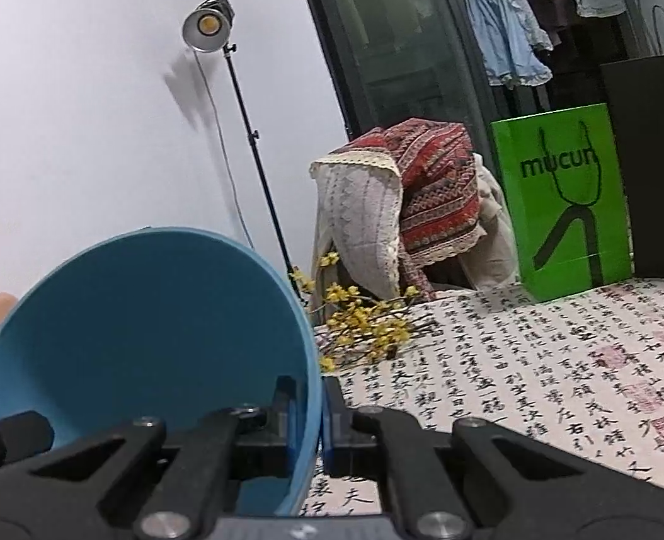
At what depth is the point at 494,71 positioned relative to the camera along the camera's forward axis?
256.8cm

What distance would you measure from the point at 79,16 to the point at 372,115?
54.12 inches

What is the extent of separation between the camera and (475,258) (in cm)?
134.4

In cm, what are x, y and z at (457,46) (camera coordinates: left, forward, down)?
(-61.1, 201.7, -106.8)

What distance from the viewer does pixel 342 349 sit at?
72.1 centimetres

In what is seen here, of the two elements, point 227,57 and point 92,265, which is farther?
point 227,57

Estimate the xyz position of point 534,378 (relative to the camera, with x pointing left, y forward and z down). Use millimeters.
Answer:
(-232, 489, 122)

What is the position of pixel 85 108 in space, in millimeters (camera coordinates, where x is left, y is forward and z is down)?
(714, 1177, -479)

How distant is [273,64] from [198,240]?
2.043 meters

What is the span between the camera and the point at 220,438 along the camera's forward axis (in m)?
0.085

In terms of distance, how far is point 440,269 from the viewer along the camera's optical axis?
53.81 inches

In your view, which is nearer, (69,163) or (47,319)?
(47,319)

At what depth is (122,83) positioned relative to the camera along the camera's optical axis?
4.623ft

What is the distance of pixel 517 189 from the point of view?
0.660m

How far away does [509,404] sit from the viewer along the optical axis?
0.461m

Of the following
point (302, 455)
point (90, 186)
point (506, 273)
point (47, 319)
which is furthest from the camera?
point (506, 273)

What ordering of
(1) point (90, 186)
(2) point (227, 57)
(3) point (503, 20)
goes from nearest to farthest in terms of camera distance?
(1) point (90, 186)
(2) point (227, 57)
(3) point (503, 20)

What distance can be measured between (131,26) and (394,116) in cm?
125.5

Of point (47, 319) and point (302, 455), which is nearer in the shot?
point (302, 455)

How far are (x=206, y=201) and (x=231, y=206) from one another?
0.760 ft

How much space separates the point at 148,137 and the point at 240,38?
2.511 ft

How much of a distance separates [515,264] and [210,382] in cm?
132.9

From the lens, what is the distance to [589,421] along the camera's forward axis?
385 mm
